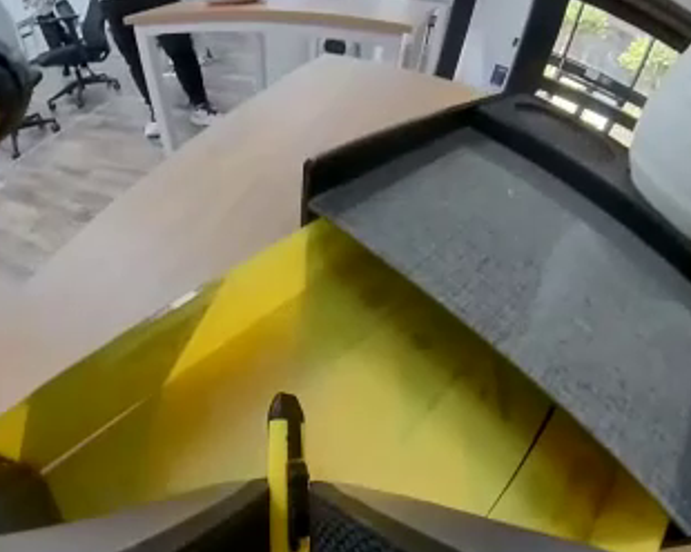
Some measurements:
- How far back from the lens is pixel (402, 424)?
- 5.7 in.
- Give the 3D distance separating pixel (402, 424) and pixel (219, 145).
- 11.1 in.
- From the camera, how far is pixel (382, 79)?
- 18.6 in.
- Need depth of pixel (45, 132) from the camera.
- 70.9 in.
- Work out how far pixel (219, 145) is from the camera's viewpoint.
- 11.7 in.
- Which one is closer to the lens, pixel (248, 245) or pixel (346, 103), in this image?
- Pixel (248, 245).
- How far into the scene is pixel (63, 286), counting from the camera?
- 6.8 in.
